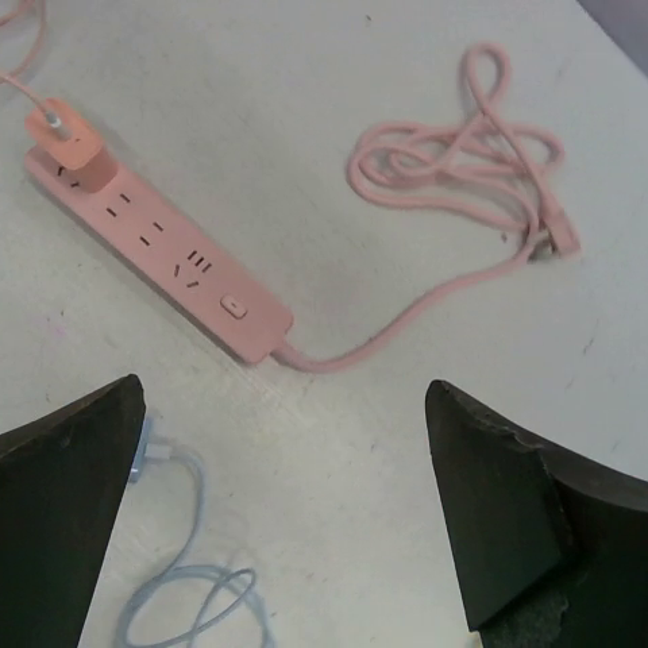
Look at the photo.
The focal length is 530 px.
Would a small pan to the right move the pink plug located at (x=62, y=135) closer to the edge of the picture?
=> yes
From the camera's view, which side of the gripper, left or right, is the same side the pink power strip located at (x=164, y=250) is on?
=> left
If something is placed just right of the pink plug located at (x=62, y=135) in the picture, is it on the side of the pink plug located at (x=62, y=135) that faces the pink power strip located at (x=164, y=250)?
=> yes
